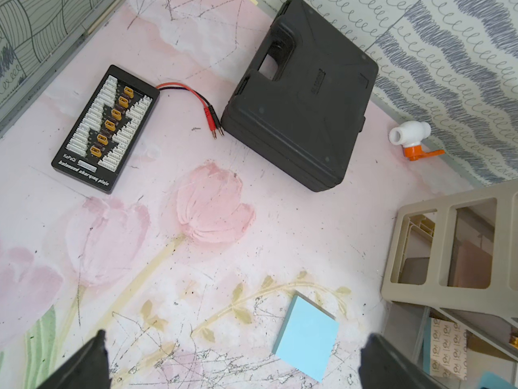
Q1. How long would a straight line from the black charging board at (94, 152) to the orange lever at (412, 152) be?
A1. 52.8 cm

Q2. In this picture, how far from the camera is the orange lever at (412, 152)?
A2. 50.5 cm

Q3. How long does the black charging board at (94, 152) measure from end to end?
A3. 14.1 cm

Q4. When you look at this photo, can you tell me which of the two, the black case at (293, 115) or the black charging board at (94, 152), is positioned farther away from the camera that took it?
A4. the black case

